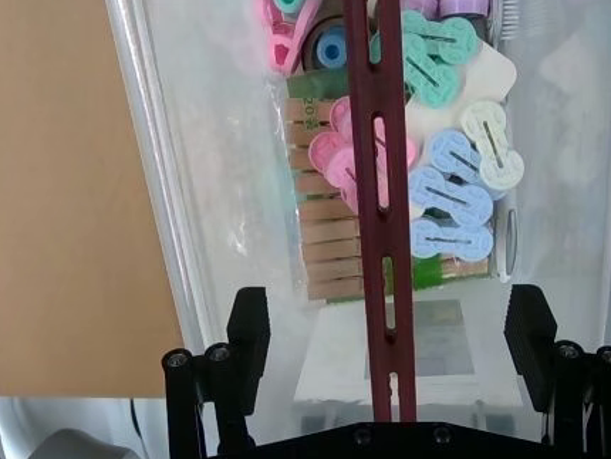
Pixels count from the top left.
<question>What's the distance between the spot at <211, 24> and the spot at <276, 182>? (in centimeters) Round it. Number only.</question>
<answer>12</answer>
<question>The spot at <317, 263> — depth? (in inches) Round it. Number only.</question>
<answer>15</answer>
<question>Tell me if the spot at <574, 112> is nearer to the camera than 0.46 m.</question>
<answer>Yes.</answer>
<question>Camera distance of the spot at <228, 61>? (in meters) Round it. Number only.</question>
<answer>0.39</answer>
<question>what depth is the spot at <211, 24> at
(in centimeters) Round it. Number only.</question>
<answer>38</answer>
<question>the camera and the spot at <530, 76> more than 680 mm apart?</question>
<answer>No.</answer>
